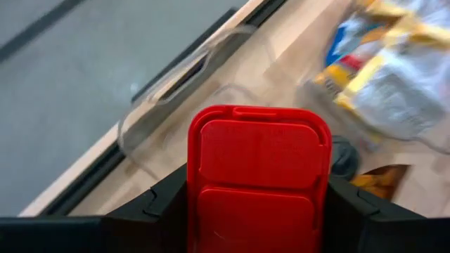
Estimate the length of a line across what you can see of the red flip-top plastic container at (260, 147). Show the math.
Actual span ≈ 4.5 cm
Opposite edges: (188, 179), (327, 179)
Span in the image = 327 − 188 = 139 px
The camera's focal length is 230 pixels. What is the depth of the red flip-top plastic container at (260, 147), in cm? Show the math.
Depth = focal length × actual span ÷ span in the image = 230 × 4.5 ÷ 139 = 7.4 cm
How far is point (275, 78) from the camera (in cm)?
33.1
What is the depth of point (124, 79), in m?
1.192
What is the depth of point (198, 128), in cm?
7.4
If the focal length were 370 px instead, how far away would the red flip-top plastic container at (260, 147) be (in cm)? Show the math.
Depth = focal length × actual span ÷ span in the image = 370 × 4.5 ÷ 139 = 12.0 cm
